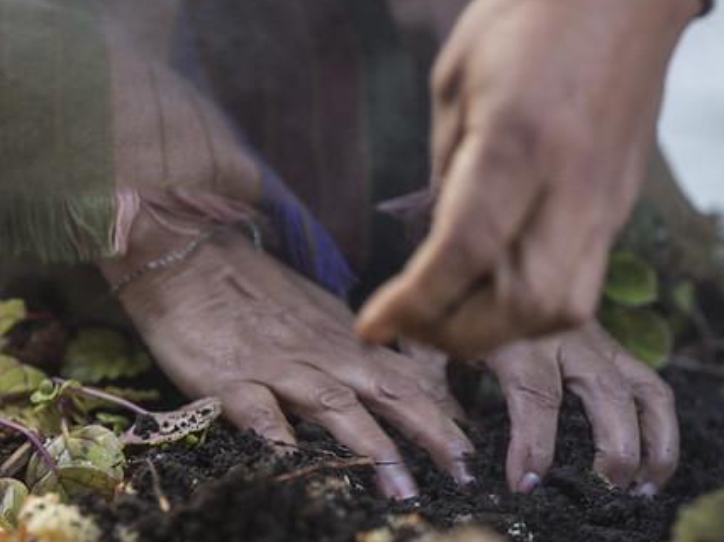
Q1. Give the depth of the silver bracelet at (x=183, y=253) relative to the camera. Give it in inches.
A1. Roughly 33.4 inches

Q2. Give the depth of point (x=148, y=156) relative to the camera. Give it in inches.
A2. Roughly 33.2 inches

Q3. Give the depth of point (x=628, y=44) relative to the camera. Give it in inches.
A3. Roughly 24.6 inches

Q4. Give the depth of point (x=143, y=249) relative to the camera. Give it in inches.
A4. Roughly 33.4 inches

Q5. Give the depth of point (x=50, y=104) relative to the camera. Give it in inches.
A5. Roughly 33.4 inches

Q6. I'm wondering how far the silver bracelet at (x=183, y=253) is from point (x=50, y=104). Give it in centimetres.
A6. Roughly 8.7 centimetres

